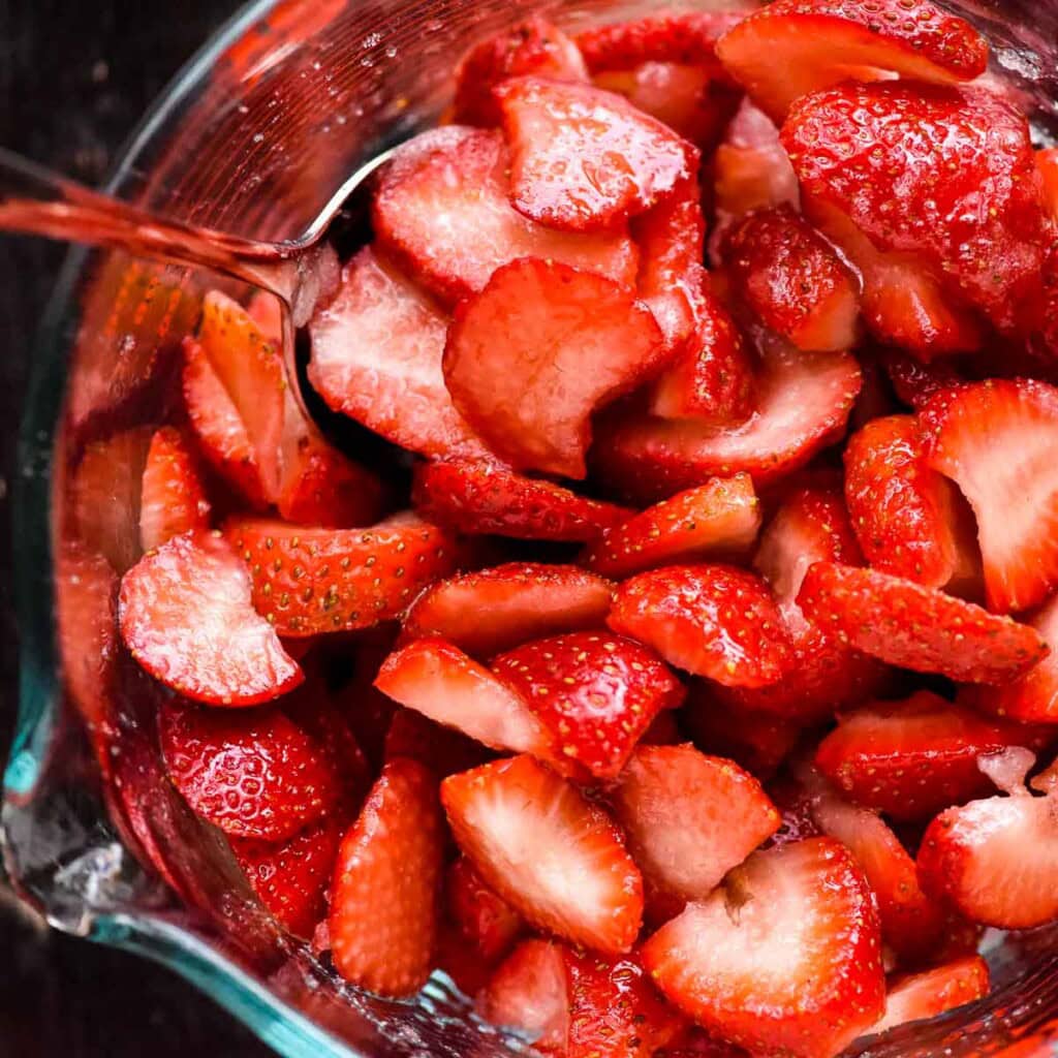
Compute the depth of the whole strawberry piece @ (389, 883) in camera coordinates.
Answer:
Around 25 cm
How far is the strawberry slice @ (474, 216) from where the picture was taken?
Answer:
Around 26 cm
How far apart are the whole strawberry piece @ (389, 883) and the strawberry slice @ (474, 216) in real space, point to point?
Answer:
Around 9 cm
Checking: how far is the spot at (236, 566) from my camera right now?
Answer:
Around 26 cm
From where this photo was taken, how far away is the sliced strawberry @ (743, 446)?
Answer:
Around 25 cm
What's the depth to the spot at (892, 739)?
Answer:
Around 25 cm
